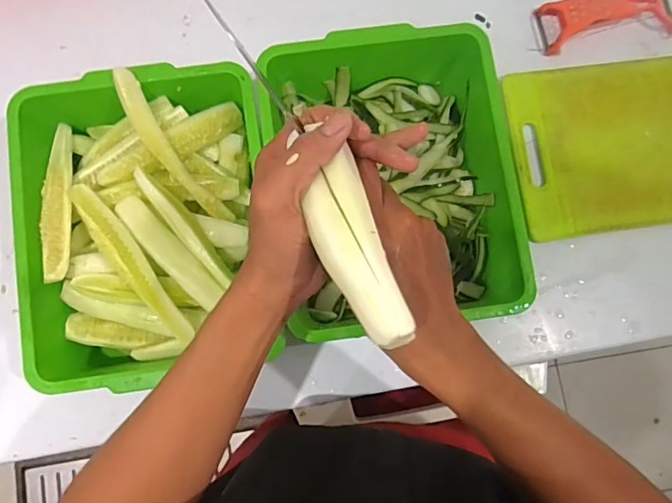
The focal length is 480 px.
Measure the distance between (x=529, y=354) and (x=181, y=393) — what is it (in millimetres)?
393

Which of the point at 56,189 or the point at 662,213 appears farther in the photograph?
the point at 662,213

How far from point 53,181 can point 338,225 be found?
36.3 cm

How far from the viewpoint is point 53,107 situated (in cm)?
51.4

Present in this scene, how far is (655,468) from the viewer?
4.413ft

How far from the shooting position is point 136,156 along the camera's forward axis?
19.52 inches

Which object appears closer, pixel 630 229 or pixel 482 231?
pixel 482 231

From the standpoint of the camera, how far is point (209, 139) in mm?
516

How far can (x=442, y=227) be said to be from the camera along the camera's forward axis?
0.520 metres

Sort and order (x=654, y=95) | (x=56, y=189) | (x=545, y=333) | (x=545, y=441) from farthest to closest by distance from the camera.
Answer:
(x=654, y=95), (x=545, y=333), (x=56, y=189), (x=545, y=441)

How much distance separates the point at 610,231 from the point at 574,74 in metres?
0.195

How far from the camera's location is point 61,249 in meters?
0.470

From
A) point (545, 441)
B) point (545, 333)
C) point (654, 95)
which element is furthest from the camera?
point (654, 95)

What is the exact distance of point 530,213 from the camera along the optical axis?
55.9 cm

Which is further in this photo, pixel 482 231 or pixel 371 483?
pixel 482 231

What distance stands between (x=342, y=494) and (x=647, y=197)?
1.635 feet

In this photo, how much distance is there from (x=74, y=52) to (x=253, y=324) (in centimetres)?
48.8

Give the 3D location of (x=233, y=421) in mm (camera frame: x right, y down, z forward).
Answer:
(-72, 120, 337)

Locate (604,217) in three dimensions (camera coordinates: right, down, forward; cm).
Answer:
(31.7, -4.0, 56.7)

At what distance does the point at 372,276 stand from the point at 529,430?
0.152 meters

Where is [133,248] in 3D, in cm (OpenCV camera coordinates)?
(-19.5, -0.2, 46.9)

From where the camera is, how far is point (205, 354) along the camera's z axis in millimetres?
313

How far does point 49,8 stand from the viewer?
0.612m
